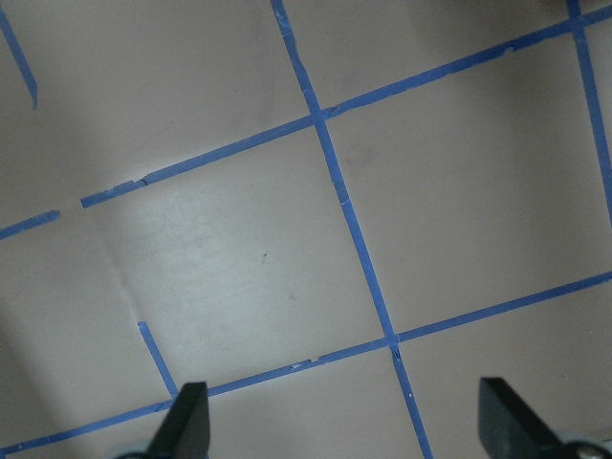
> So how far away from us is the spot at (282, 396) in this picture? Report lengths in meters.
approx. 0.487 m
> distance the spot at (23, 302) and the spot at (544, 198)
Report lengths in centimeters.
approx. 54.1 cm
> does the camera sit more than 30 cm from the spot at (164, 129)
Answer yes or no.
yes
